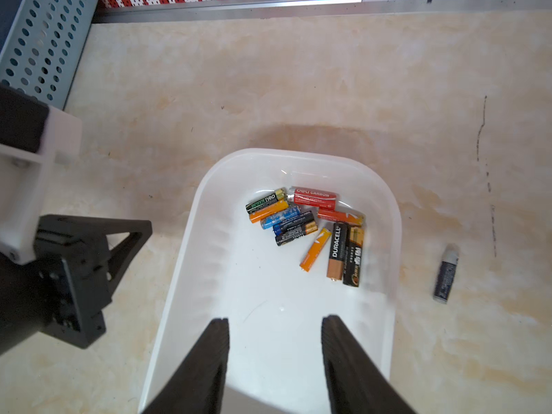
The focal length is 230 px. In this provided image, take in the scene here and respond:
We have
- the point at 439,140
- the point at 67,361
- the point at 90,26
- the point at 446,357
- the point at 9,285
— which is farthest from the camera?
the point at 90,26

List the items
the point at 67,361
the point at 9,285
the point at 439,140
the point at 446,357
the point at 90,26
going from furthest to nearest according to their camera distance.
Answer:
the point at 90,26 → the point at 67,361 → the point at 439,140 → the point at 446,357 → the point at 9,285

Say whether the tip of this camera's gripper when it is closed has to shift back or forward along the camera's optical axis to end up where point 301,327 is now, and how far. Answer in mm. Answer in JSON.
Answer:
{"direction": "forward", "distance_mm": 124}

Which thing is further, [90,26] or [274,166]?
[90,26]

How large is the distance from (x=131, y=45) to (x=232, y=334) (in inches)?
17.09

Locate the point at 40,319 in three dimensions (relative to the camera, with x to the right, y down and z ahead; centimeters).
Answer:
(-14.4, 6.4, 13.9)

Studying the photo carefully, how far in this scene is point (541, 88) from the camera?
0.753ft

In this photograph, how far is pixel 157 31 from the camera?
365mm

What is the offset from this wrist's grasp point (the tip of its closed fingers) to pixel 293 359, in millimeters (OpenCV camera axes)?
(17, 82, 120)

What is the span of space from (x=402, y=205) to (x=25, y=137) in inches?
11.27

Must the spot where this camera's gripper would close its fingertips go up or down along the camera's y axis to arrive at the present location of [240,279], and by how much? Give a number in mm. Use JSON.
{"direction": "down", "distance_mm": 21}

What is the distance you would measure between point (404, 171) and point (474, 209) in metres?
0.067

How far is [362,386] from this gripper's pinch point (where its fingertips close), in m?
0.042

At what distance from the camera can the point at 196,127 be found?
30.4cm

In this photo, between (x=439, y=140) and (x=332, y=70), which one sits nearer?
(x=439, y=140)

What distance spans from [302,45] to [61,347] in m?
0.455

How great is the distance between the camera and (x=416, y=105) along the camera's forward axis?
251 mm

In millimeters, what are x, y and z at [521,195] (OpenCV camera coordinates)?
(220, -10, 212)

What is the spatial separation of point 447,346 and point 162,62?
1.538ft

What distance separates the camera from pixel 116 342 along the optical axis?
257 millimetres

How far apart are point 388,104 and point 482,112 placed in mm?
88

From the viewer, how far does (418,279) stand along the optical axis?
0.212 metres

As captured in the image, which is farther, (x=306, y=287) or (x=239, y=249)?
(x=239, y=249)

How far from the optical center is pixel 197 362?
0.069 meters

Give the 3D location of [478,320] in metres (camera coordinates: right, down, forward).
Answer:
(0.168, 0.088, 0.197)

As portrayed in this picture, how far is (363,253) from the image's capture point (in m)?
0.220

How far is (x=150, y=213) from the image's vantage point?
0.942 feet
